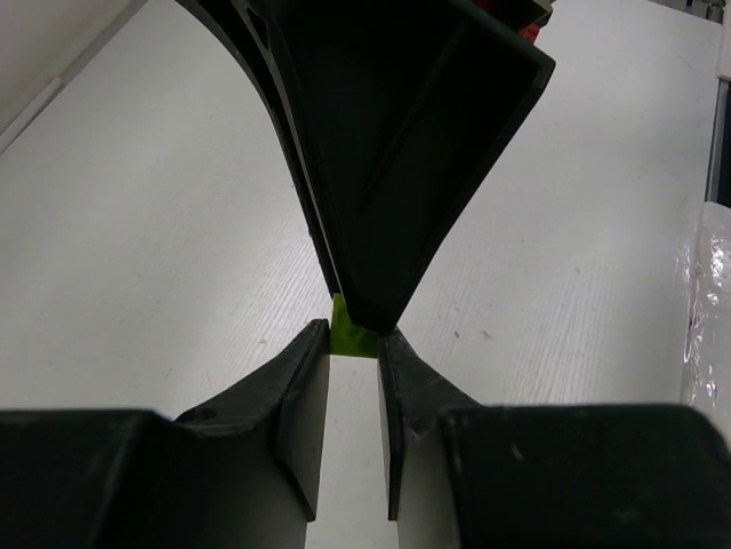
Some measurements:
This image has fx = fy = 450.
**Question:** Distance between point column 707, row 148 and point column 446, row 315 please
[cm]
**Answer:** Approx. 38.6 cm

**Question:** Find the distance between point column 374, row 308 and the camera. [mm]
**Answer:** Approx. 124 mm

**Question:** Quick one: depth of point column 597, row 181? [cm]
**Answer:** Approx. 48.5 cm

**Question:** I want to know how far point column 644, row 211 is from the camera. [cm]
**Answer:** Approx. 47.4 cm

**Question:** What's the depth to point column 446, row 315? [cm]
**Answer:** Approx. 41.3 cm

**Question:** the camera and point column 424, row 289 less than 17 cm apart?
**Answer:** No

